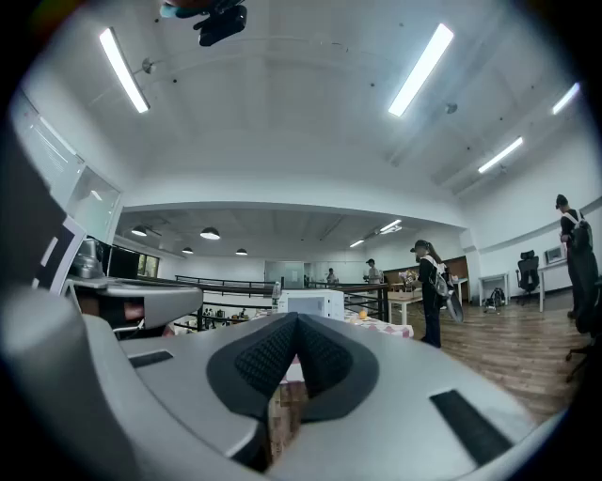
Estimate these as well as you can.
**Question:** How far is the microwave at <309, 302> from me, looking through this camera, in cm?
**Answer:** Along the camera's viewing axis, the microwave at <309, 302> is 116.5 centimeters out.

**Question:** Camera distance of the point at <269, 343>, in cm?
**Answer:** The point at <269, 343> is at a depth of 7.2 centimeters.

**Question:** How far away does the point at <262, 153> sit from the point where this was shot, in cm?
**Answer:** The distance between the lens and the point at <262, 153> is 203.6 centimeters.

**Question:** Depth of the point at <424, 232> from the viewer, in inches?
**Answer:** The point at <424, 232> is at a depth of 154.6 inches.

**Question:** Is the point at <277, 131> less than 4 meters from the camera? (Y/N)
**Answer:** Y

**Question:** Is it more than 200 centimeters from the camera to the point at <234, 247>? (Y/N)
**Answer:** Y

